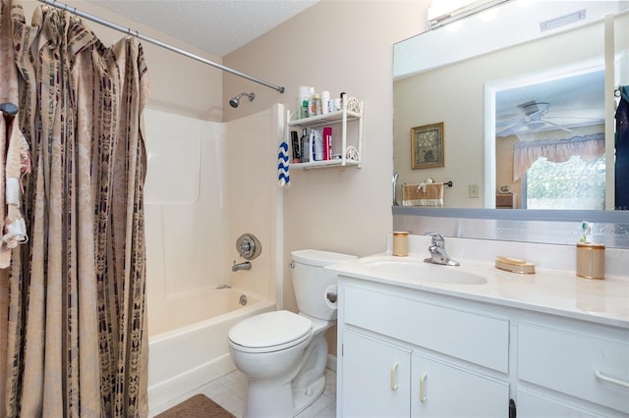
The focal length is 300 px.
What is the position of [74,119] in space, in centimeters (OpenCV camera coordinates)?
(-103, -38, 130)

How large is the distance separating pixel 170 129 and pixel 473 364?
2369mm

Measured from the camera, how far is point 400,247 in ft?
5.08

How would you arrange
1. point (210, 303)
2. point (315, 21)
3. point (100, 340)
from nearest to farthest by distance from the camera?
1. point (100, 340)
2. point (315, 21)
3. point (210, 303)

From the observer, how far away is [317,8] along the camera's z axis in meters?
2.01

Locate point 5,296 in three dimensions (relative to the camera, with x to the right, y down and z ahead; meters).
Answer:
(-1.21, 0.34, 1.19)

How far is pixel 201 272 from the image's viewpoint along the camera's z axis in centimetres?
247

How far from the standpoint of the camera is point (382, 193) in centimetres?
170

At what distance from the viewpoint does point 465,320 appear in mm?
959

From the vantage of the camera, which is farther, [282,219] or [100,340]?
[282,219]

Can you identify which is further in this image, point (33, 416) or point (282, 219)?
point (282, 219)

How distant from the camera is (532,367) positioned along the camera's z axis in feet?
2.77

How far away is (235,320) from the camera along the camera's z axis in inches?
76.8

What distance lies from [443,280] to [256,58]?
7.12ft

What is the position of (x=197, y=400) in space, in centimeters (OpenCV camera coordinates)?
(-64, 105, 166)

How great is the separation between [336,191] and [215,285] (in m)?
1.39

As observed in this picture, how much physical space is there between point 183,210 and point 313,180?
1095mm

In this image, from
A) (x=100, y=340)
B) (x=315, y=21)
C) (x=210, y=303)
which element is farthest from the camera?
(x=210, y=303)

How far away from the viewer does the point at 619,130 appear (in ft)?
3.62

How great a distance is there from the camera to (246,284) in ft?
7.93

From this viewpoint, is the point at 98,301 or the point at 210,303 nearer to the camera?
the point at 98,301

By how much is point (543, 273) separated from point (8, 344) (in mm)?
2085

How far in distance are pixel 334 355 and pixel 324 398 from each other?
0.95ft
